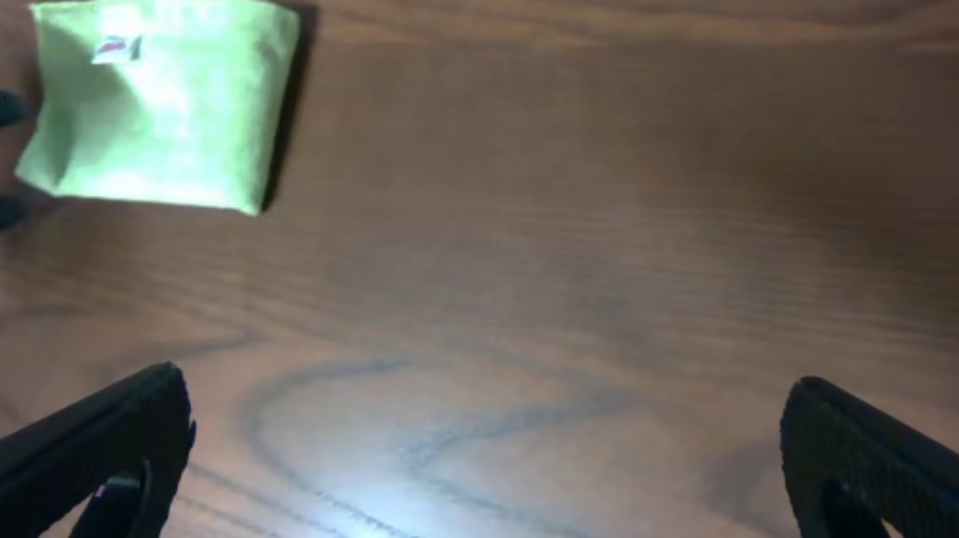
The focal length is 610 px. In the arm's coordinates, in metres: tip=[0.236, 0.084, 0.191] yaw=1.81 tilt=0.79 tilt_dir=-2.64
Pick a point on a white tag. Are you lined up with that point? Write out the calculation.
White tag: pixel (116, 50)
Spot straight below the gripper: (595, 408)
Gap right in the picture ≈ -0.261 m
Gap up in the picture ≈ 0.194 m
Picture right, in the arm's axes = (cos(yaw), sin(yaw)) = (cos(1.81), sin(1.81)) = (-0.237, 0.972)
Picture up, in the arm's axes = (-sin(yaw), cos(yaw)) = (-0.972, -0.237)
Move = gap right · picture right + gap up · picture up = -0.261 · (-0.237, 0.972) + 0.194 · (-0.972, -0.237) = (-0.127, -0.300) m
Target = tip + move = (0.236, 0.084) + (-0.127, -0.300) = (0.109, -0.216) m
Distance to move = √((-0.127)² + (-0.300)²) = 0.326 m
Lined up (within 0.02 m)? 0.326 ≥ 0.02, so no
